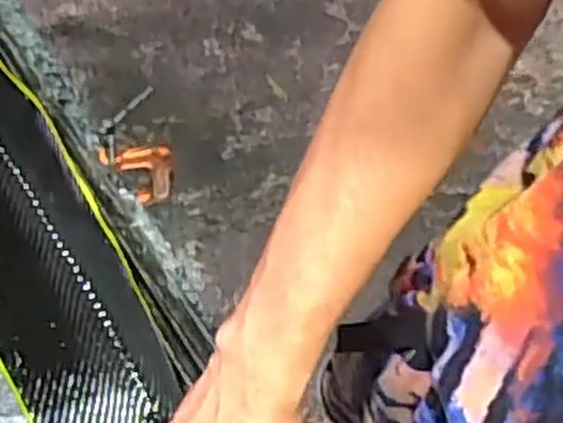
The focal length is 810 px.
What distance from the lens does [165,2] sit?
1762 millimetres

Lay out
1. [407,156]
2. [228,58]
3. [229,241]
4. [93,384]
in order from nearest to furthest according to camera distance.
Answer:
[407,156] < [93,384] < [229,241] < [228,58]

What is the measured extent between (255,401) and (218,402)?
22 millimetres

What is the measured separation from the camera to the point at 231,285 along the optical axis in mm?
1470

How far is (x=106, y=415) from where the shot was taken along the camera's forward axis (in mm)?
559

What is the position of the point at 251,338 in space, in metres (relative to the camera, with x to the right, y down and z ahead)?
(-0.016, 0.065, 0.418)

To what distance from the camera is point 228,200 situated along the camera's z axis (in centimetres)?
154.0

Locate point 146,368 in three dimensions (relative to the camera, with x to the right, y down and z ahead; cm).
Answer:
(-9.8, 11.4, 58.3)

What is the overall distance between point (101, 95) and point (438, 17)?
138.4 centimetres

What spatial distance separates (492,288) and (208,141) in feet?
4.135

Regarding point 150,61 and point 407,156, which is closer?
point 407,156

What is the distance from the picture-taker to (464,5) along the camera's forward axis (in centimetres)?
37.0

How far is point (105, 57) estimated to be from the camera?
1.704 meters

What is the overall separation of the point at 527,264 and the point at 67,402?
34.0 cm

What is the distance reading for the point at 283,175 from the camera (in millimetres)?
1558

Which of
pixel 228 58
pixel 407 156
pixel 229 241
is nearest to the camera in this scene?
pixel 407 156

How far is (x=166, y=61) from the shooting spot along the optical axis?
1.716m

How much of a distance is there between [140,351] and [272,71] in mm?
1181

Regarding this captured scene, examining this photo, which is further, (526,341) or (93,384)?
(93,384)

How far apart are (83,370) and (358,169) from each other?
0.283 meters

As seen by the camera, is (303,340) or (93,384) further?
(93,384)

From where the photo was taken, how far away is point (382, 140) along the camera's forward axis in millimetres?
395

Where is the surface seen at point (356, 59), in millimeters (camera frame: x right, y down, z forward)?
(35, -72, 392)
